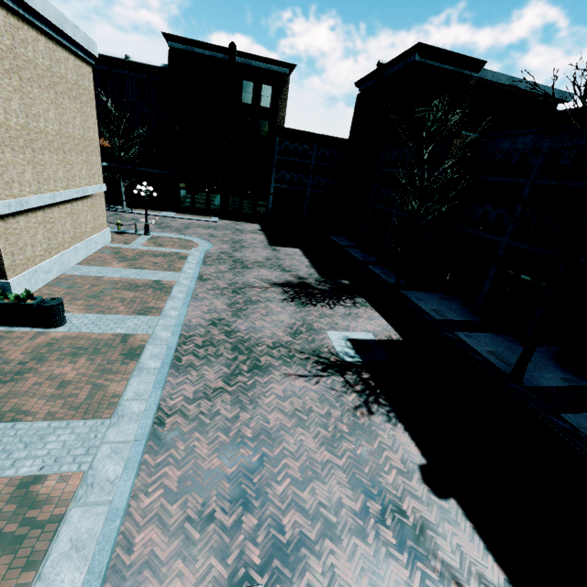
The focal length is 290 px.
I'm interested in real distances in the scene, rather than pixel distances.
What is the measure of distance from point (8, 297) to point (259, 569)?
1052 cm

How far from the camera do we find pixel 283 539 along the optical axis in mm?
5184

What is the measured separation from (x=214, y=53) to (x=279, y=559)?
3445 cm

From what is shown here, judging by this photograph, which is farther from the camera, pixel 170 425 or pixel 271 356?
pixel 271 356

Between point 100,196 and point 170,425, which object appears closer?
point 170,425

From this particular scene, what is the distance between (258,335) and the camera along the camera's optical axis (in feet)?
37.1

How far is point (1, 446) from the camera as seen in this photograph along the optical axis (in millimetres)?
5836

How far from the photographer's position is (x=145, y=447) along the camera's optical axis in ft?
21.0

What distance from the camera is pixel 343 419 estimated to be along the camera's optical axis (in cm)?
797

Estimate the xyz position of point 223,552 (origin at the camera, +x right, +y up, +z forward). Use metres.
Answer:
(-1.17, -4.32, 4.89)

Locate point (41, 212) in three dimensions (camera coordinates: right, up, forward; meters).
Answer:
(-10.31, 3.33, 12.02)

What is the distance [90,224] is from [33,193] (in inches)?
196

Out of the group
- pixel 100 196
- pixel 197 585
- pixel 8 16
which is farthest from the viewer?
pixel 100 196

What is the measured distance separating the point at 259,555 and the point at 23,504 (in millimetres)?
4112

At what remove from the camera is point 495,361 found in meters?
11.8

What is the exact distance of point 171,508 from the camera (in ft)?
17.6

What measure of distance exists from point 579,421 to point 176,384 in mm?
12264

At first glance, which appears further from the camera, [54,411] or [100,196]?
[100,196]

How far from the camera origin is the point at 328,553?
5090 millimetres

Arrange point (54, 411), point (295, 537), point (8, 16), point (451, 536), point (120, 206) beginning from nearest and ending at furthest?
point (295, 537) → point (451, 536) → point (54, 411) → point (8, 16) → point (120, 206)

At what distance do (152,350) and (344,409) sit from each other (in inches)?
242

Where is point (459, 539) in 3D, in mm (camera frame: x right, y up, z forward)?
(3177, -4700, 5602)

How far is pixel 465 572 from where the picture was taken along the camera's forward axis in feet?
16.8
